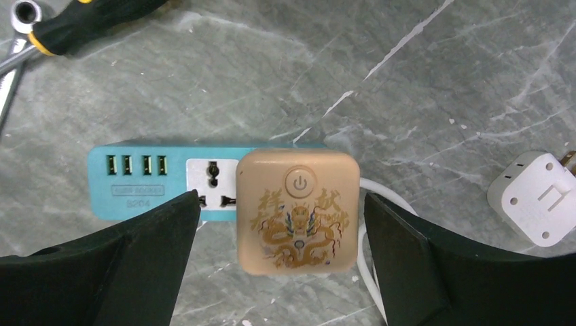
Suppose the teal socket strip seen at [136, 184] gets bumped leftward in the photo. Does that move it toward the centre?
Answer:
no
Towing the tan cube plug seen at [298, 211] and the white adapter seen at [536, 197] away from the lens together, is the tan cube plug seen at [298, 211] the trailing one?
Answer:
yes
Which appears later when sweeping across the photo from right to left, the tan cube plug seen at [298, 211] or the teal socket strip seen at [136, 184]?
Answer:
the teal socket strip
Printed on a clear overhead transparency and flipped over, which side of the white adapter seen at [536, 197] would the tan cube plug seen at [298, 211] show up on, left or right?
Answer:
right
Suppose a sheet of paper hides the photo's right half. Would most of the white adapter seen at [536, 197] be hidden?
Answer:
yes
